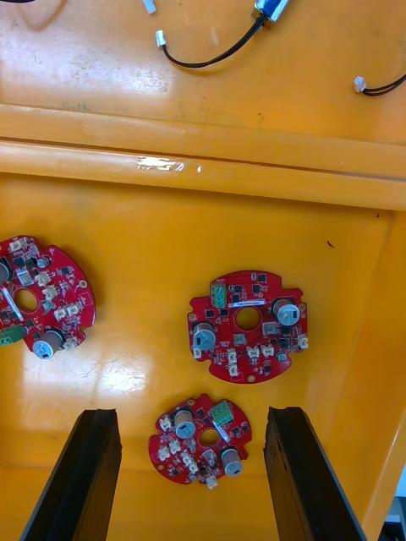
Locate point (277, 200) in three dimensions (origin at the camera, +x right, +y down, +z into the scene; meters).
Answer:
(0.058, -0.043, 0.234)

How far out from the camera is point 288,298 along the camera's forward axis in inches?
9.91

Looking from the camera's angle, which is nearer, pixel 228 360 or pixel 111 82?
pixel 111 82

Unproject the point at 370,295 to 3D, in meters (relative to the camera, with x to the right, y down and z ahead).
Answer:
(0.137, 0.026, 0.259)

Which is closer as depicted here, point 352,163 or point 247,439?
point 352,163

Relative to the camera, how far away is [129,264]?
0.807ft

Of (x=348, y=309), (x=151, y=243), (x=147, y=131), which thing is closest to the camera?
(x=147, y=131)

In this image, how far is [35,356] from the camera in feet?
0.885

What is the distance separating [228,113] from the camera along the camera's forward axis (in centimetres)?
21.6

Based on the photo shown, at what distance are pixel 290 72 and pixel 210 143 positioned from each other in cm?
9.6

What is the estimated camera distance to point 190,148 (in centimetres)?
16.1

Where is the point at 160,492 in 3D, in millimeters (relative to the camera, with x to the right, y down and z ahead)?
(-32, 210, 299)

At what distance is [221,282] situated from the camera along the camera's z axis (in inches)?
9.74

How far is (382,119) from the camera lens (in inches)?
8.61

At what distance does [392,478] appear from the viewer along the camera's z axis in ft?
0.771

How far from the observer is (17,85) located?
0.679 feet

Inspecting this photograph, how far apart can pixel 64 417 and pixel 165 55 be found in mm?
294

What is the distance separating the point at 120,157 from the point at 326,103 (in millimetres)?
144

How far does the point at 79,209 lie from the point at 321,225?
17.3 centimetres

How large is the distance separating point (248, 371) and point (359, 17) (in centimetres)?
25.0

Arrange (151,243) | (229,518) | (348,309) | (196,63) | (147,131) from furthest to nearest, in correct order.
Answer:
(229,518)
(348,309)
(151,243)
(196,63)
(147,131)

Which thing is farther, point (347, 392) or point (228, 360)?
point (347, 392)

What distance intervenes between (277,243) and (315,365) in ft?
0.377
